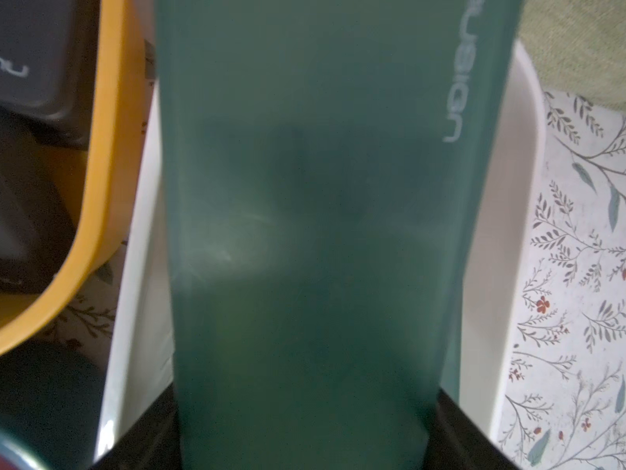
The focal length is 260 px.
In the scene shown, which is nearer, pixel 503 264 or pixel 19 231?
pixel 19 231

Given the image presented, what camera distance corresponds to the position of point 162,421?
68 mm

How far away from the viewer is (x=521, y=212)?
5.18 inches

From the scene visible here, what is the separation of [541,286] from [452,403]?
0.725ft

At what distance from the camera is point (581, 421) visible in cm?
25.9

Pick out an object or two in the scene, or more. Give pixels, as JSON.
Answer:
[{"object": "green pencil case", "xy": [305, 203]}]

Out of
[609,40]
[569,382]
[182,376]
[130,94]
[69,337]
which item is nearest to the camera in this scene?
[182,376]

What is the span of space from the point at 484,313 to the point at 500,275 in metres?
0.02

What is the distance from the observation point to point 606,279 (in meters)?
0.26

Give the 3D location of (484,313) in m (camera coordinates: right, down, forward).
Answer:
(0.087, 0.038, 0.140)

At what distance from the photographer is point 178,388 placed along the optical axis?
66mm

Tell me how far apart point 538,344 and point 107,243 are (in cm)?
31.5

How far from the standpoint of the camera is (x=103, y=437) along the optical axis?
8.1 centimetres

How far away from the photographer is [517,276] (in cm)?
13.0

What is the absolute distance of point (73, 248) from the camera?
77 mm

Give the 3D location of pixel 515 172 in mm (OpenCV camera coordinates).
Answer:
(100, -29, 135)

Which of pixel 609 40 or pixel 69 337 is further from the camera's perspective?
pixel 609 40

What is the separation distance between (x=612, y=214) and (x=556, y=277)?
0.09 meters
